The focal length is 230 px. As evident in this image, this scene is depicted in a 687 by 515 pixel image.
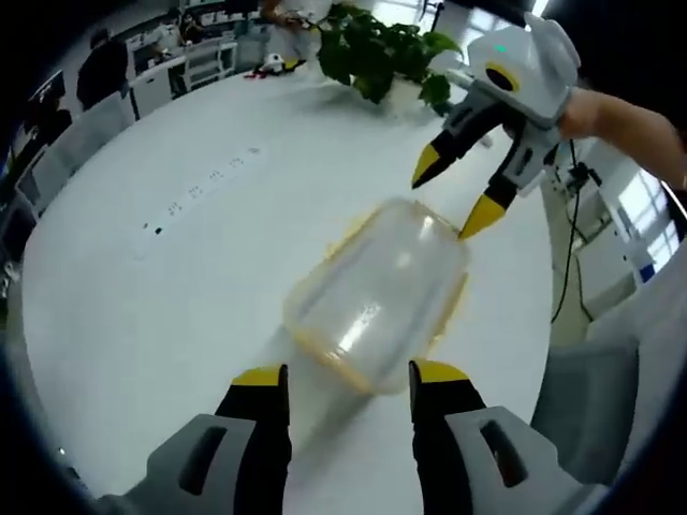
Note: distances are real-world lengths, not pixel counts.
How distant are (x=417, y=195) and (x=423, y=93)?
0.358 meters

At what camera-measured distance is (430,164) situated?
0.196 meters

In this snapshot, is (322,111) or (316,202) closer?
(316,202)

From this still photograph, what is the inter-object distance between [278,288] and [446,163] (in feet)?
0.697

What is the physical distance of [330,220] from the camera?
289mm

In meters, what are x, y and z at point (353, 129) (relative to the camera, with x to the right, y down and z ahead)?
(0.010, -0.274, 0.429)

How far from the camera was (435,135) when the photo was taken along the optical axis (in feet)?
1.633

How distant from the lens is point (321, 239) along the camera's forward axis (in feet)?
0.891

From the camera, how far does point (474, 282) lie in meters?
0.281

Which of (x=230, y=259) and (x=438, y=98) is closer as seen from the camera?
(x=230, y=259)

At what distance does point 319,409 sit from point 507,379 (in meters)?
0.240

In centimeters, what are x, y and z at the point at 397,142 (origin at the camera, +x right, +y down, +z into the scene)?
(10.3, -24.7, 43.2)

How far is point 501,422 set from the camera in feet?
0.145

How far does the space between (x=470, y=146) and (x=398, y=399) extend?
25.8 centimetres

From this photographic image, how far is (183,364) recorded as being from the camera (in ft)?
0.548

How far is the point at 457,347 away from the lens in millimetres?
231

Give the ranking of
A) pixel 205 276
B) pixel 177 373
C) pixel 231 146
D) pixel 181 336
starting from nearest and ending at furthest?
pixel 177 373 < pixel 181 336 < pixel 205 276 < pixel 231 146

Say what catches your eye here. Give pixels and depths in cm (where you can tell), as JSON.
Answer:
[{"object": "white table", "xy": [160, 322], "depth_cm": 18.0}, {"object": "green potted plant", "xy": [376, 48]}, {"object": "clear plastic food container", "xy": [376, 295]}]
